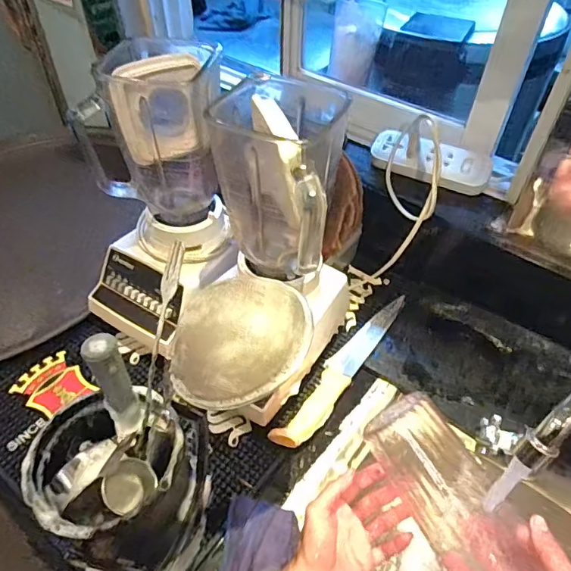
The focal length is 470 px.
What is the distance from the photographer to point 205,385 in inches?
14.21

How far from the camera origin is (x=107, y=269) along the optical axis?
65.9 cm

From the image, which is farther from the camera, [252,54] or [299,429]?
[252,54]

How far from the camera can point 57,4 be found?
0.97 meters

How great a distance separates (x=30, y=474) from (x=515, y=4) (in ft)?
2.37

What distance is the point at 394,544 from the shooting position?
1.657 ft

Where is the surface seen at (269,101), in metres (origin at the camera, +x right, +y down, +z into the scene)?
(-0.015, -0.180, 0.457)

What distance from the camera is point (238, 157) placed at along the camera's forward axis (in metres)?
0.44

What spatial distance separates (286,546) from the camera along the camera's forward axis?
481mm

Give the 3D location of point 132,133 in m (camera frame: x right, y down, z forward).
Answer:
(-0.173, -0.171, 0.527)

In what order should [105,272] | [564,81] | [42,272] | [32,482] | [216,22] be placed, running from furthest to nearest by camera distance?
1. [42,272]
2. [216,22]
3. [105,272]
4. [564,81]
5. [32,482]

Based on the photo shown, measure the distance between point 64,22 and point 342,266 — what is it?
0.81 meters

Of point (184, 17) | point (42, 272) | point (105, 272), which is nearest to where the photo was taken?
point (105, 272)

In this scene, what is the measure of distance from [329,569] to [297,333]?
26.2 centimetres

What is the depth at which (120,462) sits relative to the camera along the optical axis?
0.40 m

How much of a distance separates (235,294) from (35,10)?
110.8cm

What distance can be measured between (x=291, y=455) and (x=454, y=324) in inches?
12.77

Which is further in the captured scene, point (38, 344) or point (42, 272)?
point (42, 272)

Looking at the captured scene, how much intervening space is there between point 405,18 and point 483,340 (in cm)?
56.6

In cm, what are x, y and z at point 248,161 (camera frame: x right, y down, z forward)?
(-3.4, -11.5, 43.4)

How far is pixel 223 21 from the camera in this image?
1.14 meters

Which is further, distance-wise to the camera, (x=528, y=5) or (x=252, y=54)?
(x=252, y=54)

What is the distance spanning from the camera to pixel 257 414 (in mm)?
548
